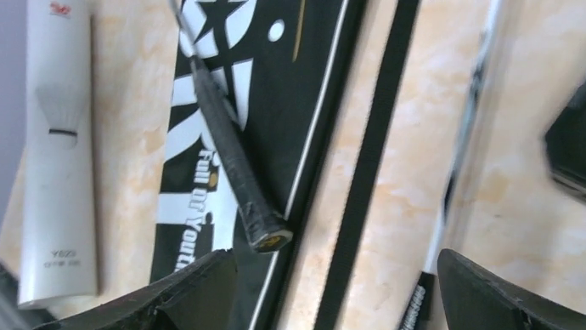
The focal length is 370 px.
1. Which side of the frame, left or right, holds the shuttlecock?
left
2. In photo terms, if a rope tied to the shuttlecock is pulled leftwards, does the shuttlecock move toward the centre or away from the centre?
away from the centre
